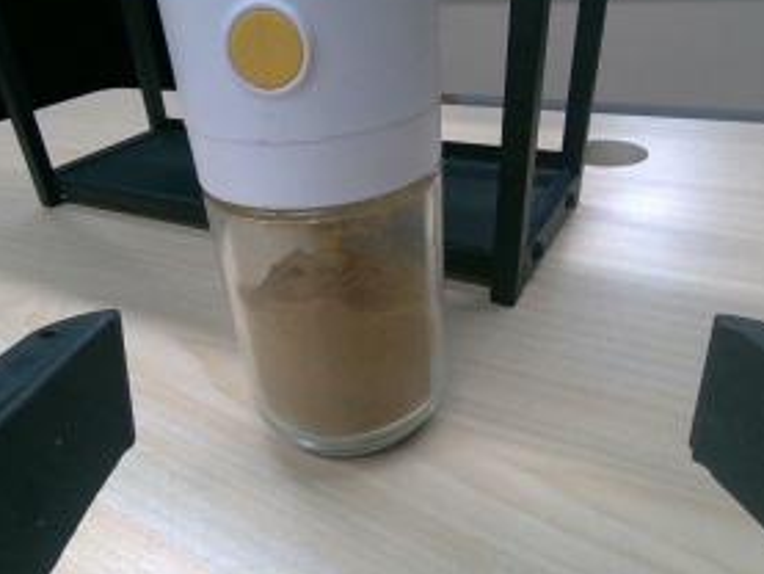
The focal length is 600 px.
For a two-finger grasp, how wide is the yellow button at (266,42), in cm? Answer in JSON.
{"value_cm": 1.2}
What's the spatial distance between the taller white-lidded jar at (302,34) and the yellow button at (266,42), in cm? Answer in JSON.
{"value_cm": 0.6}
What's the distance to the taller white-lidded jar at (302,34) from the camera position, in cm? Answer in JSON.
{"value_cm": 9.2}
